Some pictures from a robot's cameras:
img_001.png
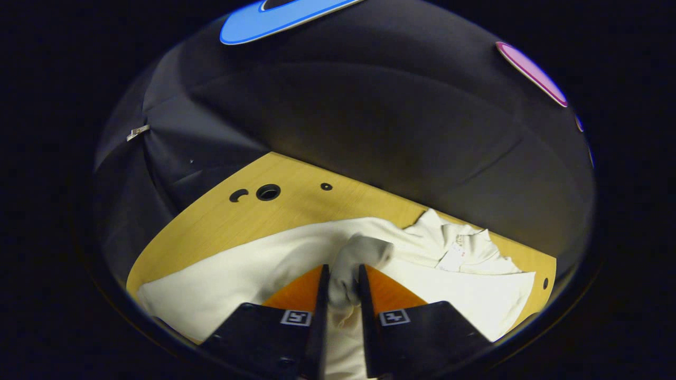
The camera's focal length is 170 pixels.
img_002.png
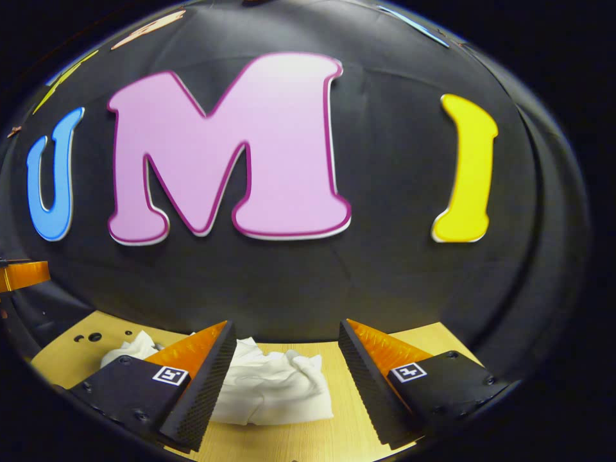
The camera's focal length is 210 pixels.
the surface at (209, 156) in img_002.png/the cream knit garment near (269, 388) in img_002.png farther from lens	The cream knit garment near (269, 388) in img_002.png
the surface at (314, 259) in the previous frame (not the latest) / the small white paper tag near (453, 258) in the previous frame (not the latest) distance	0.226 m
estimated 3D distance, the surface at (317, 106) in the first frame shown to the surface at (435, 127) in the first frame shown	0.171 m
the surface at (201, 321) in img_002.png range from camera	0.347 m
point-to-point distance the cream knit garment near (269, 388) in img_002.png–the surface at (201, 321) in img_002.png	0.210 m
